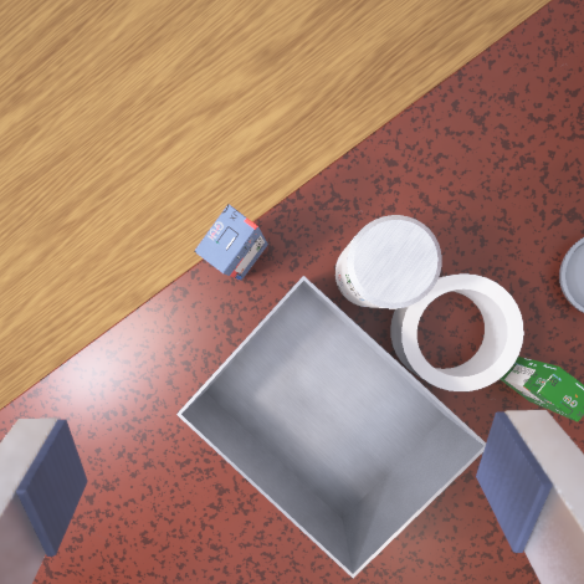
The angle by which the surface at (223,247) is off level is 0°.
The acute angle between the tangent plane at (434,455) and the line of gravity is 0°.
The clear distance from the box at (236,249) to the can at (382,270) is 6.9 cm.
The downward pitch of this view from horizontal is 88°.
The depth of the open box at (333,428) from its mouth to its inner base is 9.3 cm.
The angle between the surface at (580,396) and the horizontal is 0°.
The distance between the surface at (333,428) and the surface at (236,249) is 21.2 cm.
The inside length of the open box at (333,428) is 18.9 cm.
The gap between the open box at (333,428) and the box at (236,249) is 4.6 cm.
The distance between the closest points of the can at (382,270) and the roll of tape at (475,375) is 0.7 cm.
